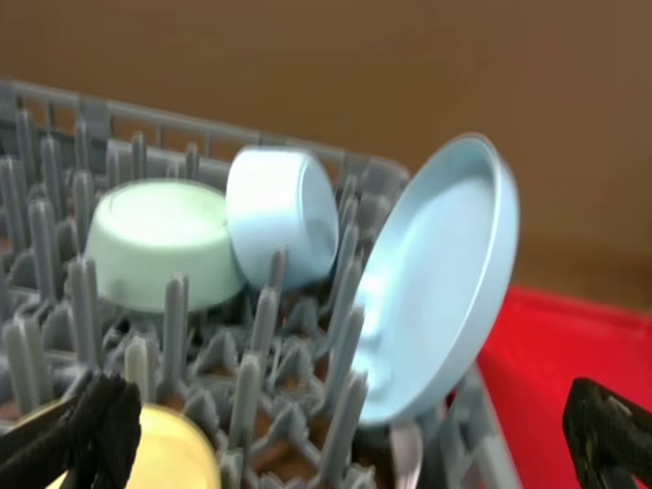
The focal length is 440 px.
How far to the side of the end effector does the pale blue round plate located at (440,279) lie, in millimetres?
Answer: 58 mm to the right.
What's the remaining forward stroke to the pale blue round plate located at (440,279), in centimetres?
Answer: Approximately 18.0 cm.
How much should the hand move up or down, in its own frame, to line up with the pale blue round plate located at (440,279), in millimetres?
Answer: 75 mm down.
